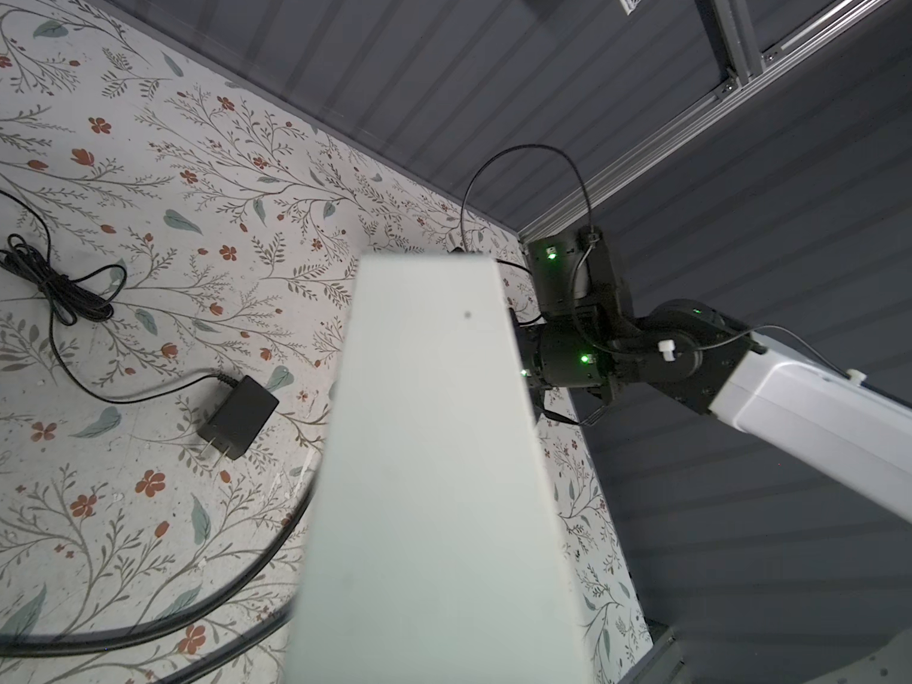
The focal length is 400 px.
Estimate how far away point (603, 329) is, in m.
0.332
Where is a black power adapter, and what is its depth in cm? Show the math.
Pixel: (237, 417)
Endpoints: (220, 403), (259, 433)
Size in the image = √((259 − 220)² + (433 − 403)²) = 49 px
True size ≈ 3.6 cm
Distance = focal length × true size ÷ size in the image = 400 × 3.6 ÷ 49 = 29.4 cm
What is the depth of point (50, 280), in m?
0.272
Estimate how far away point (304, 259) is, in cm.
45.1
